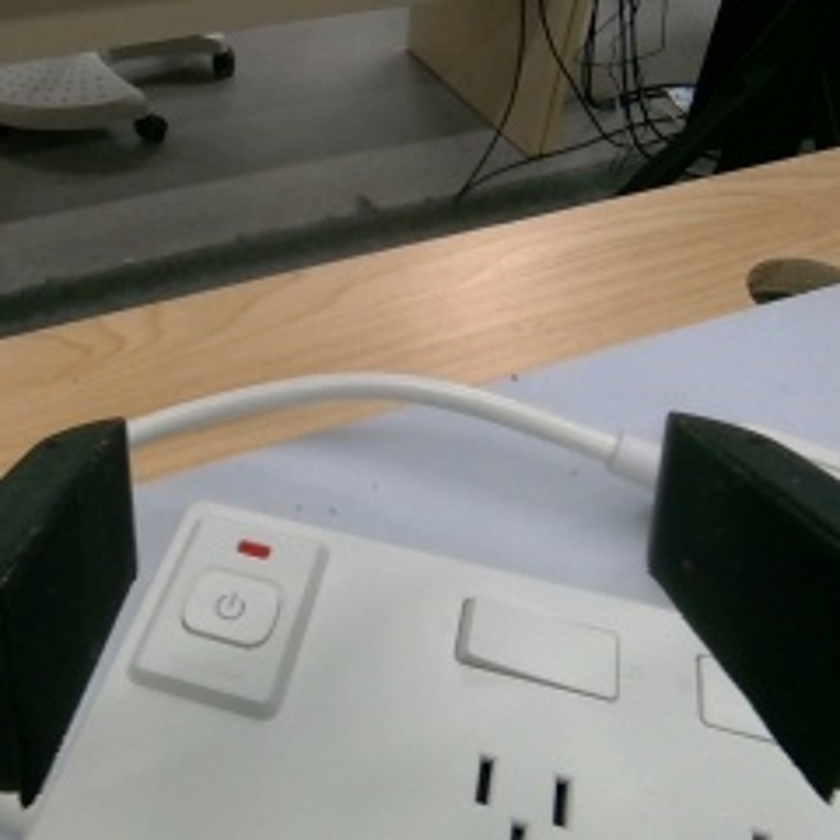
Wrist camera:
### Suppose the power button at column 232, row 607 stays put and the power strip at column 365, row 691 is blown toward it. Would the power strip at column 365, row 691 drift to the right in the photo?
no

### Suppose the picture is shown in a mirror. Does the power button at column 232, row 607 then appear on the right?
yes

